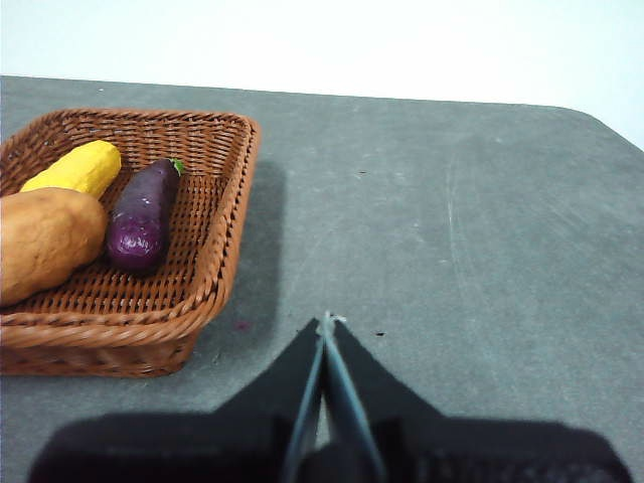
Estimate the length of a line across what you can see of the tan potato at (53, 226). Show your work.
Real size ≈ 5.9 cm
Endpoints: (53, 188), (53, 286)
Size in pixels = 286 - 188 = 98 px
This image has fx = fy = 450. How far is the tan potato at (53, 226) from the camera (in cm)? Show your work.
Distance = focal length · real size / size in pixels = 450 · 5.9 / 98 = 27.1 cm
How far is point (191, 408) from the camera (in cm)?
24.1
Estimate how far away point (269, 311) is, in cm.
30.5
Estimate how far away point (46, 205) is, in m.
0.27
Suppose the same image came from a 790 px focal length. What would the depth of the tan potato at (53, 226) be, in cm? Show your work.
Distance = focal length · real size / size in pixels = 790 · 5.9 / 98 = 47.6 cm
